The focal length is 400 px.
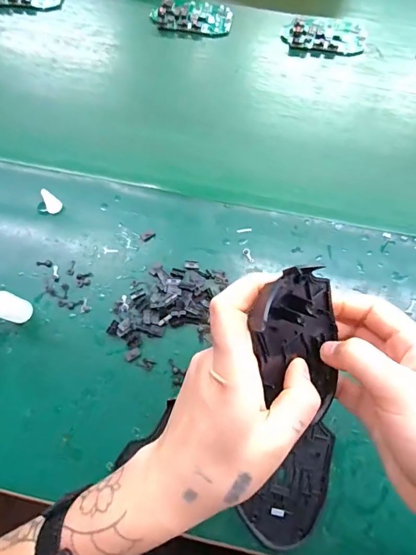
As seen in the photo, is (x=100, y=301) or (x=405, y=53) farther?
(x=405, y=53)

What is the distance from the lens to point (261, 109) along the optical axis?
0.450m

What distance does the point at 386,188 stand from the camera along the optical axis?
41.5cm

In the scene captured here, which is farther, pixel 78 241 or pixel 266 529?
pixel 78 241

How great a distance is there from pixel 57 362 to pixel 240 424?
0.224 m

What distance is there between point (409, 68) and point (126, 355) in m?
0.456

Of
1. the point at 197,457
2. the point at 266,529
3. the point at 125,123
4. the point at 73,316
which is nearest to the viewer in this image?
the point at 197,457

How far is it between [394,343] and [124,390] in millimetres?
232

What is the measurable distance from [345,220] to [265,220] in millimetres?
80

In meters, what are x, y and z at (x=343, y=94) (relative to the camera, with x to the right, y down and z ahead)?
(0.155, -0.210, 0.450)

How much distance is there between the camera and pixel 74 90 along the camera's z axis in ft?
1.496

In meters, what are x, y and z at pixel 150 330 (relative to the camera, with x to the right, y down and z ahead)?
(-0.054, 0.049, 0.368)

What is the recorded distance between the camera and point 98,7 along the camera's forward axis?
49.4 cm

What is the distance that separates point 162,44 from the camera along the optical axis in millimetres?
472

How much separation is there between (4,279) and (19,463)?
167 mm

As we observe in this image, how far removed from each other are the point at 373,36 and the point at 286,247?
0.978 ft

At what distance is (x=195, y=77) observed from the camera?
0.463m

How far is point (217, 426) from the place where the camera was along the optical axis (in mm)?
212

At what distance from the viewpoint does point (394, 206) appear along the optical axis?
1.331ft

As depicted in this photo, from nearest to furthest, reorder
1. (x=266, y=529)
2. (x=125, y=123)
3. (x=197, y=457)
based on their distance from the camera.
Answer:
(x=197, y=457) → (x=266, y=529) → (x=125, y=123)

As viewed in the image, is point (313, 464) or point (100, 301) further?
point (100, 301)

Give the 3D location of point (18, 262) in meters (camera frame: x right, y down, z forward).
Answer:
(-0.187, -0.015, 0.389)

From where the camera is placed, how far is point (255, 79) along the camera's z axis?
1.497 feet
